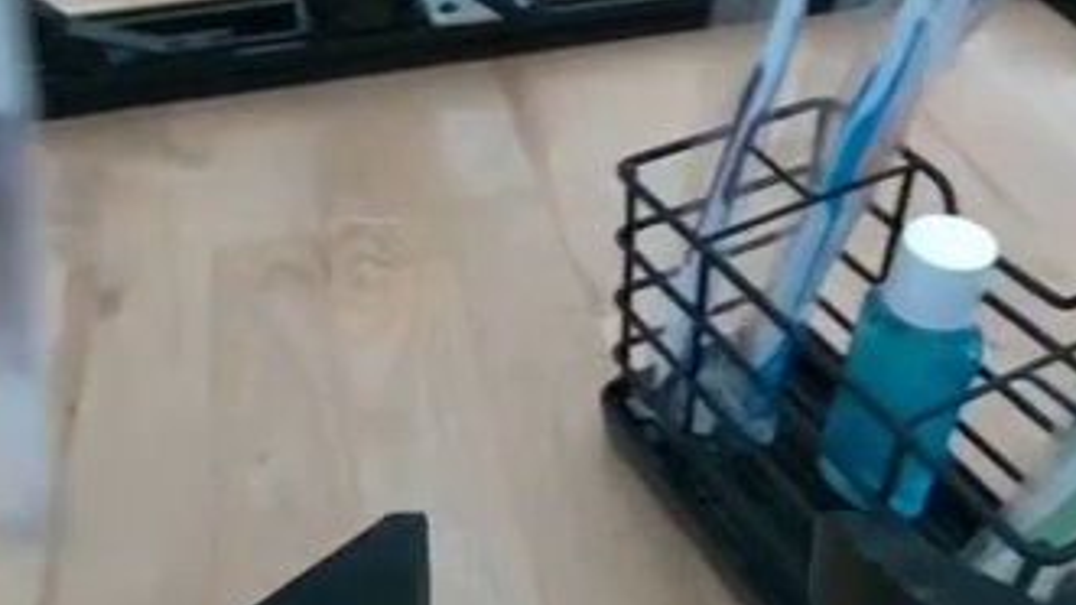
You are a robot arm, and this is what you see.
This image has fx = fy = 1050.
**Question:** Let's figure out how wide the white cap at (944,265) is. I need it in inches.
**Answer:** Looks like 0.8 in.

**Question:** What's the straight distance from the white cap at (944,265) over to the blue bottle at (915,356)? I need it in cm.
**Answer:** Around 2.7 cm.

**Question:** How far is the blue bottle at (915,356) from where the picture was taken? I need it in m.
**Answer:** 0.261 m.

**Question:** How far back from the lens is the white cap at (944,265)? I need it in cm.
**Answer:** 24.5 cm.

